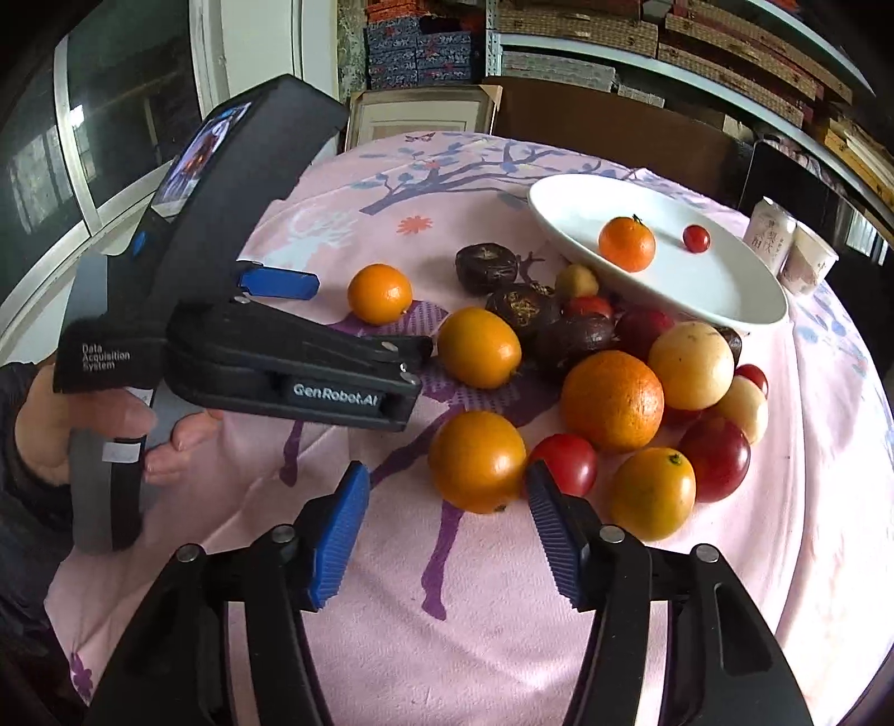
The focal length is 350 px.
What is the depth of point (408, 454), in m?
0.148
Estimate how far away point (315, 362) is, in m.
0.097
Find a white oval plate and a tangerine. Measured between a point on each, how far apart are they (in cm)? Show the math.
White oval plate: at (721, 286), depth ≈ 23.5 cm
Tangerine: at (380, 291), depth ≈ 18.1 cm
Offset across the image ≈ 29.0 cm
Depth offset = 23.5 − 18.1 = 5.4 cm
Total distance = √(offset across the image² + depth offset²) = √(29.0² + 5.4²) = 29.5 cm
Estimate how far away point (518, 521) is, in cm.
12.7
